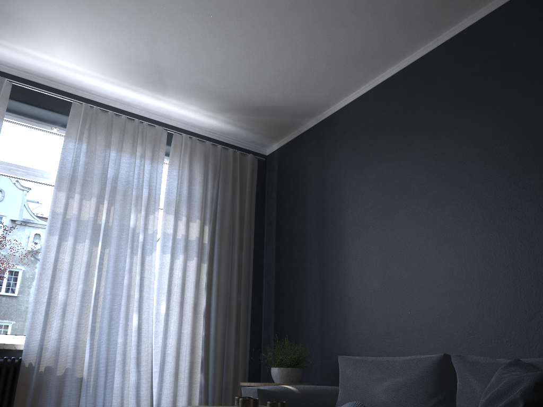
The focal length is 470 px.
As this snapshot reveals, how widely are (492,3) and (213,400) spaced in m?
3.61

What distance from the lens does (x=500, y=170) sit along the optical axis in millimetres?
2805

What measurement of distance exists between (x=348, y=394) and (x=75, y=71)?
3.25 m

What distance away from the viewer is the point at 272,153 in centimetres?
509

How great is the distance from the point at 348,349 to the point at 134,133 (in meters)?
2.53

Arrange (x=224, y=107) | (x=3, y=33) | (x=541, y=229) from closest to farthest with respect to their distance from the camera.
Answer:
(x=541, y=229) < (x=3, y=33) < (x=224, y=107)

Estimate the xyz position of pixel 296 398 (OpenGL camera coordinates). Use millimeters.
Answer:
(159, -1185, -2965)

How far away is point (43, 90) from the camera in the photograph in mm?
3771

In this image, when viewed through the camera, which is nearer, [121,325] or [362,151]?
[121,325]

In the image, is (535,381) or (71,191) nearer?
(535,381)

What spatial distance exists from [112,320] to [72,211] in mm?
890

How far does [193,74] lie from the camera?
3.89 meters

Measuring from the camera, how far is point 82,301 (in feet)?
11.5

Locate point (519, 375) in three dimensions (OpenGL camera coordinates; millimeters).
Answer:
(965, -642, -1830)

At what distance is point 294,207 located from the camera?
14.9ft

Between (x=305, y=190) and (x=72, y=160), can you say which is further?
(x=305, y=190)

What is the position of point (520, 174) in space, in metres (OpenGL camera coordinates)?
(1.43, 0.21, -2.69)

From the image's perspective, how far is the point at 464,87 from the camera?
3.15 meters

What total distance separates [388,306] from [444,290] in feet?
1.52

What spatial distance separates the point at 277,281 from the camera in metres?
4.51

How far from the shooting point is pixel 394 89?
12.1ft

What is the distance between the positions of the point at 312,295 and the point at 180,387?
1304 mm

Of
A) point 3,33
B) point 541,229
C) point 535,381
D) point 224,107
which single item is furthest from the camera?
point 224,107
